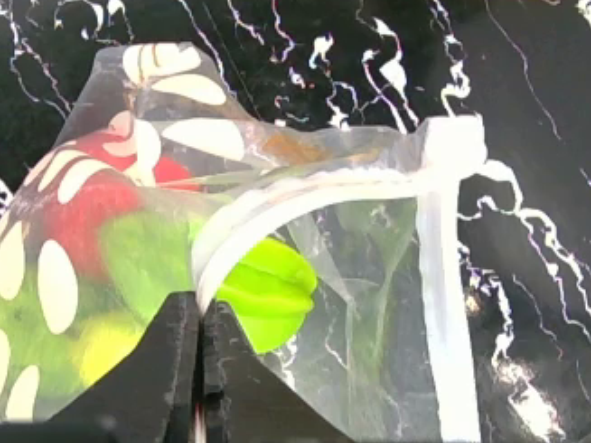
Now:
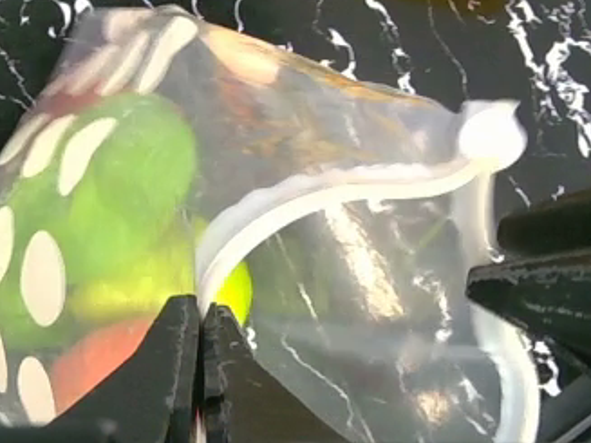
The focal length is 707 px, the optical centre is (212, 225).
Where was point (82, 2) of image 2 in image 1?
[115, 3]
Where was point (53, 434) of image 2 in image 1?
on the gripper
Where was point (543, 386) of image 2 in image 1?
out of view
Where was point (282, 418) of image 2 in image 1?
on the gripper
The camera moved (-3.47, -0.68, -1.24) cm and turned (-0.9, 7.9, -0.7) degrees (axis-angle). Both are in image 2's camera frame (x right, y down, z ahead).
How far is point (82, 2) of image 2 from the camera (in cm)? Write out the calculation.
Match in image 1: (115, 3)
Lens distortion: small
With the camera's turn undone = (115, 3) rotated by (0.9, -7.9, 0.7) degrees = (15, -18)
Disparity in x = 15 − 82 = -67 px
Pixels from centre = 15 − 212 = -197 px
Depth = (focal length × move right − pixels from centre × move ahead) ÷ disparity = (707 × (-3.47) − (-197) × (-1.24)) ÷ (-67) = (-2453.29 − 244.28) ÷ (-67) = -2697.57 ÷ (-67) = 40.3 cm
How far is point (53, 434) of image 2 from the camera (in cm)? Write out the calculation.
Match in image 1: it moves with the camera, so can't triangulate
Depth ≈ 3.6 cm
